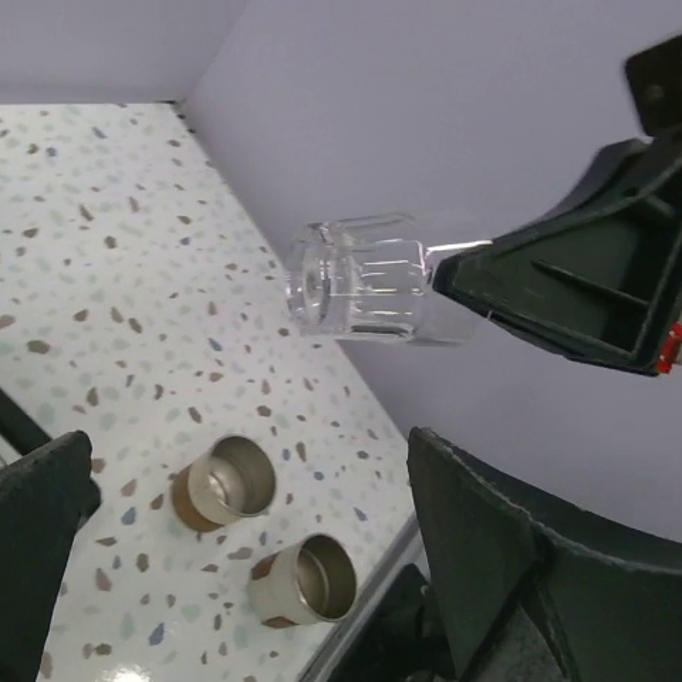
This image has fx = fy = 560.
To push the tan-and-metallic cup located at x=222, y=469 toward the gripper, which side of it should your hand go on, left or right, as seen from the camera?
left
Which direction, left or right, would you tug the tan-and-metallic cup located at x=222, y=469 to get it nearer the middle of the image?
right
